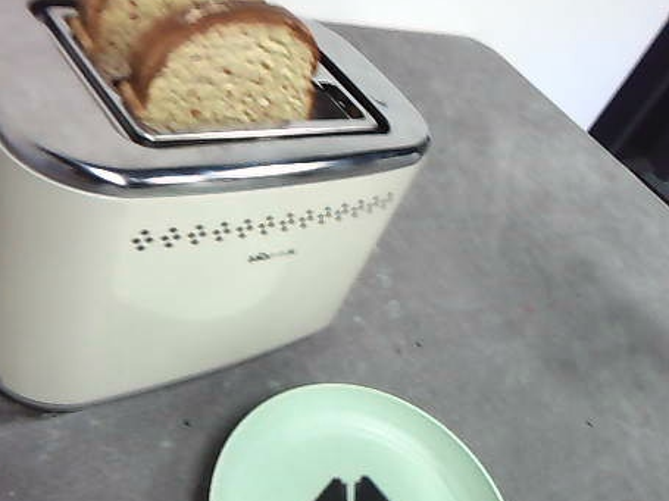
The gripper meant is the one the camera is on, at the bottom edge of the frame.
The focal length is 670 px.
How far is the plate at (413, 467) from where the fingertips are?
344 millimeters.
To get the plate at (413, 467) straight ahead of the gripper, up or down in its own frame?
Down.
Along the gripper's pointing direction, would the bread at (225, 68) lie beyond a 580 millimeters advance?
Nope.
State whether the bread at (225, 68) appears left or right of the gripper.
Left.
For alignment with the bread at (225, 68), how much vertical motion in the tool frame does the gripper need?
Up 79 millimeters.
